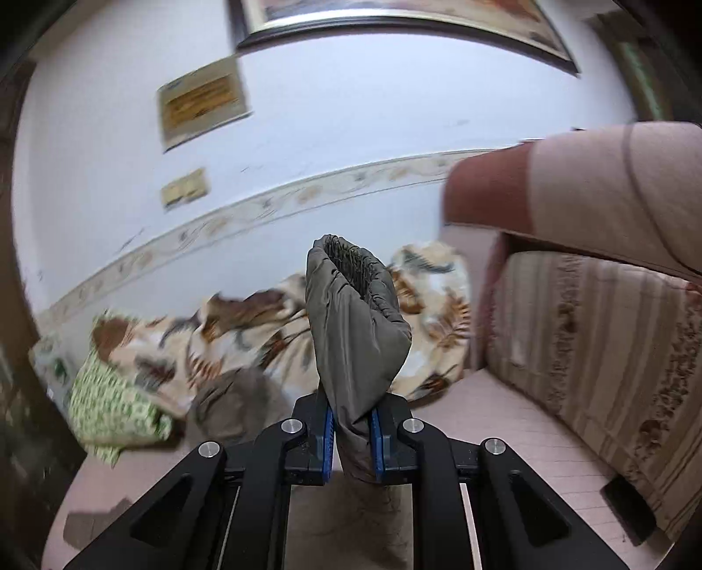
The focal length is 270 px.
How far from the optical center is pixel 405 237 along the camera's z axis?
2.765 ft

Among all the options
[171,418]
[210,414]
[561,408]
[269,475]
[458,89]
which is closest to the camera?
[269,475]

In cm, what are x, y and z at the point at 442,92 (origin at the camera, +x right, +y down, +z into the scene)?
(35.0, -76.2, 71.0)

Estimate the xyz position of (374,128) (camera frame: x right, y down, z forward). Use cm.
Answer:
(9.0, -55.8, 73.5)

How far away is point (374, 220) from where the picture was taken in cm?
81.6

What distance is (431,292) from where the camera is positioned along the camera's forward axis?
628mm

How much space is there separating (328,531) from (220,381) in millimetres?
370

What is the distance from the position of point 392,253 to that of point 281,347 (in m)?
0.47

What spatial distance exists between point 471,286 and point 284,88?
835 millimetres

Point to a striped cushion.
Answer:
(592, 342)

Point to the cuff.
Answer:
[356, 268]

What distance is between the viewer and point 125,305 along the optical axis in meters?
0.76

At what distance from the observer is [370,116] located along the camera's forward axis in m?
0.72

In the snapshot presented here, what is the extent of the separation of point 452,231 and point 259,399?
0.69 m

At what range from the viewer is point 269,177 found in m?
0.74

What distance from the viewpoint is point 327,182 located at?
767 millimetres

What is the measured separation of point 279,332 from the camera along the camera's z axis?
0.63 m

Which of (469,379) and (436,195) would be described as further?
(436,195)

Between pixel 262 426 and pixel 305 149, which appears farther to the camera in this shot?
pixel 305 149
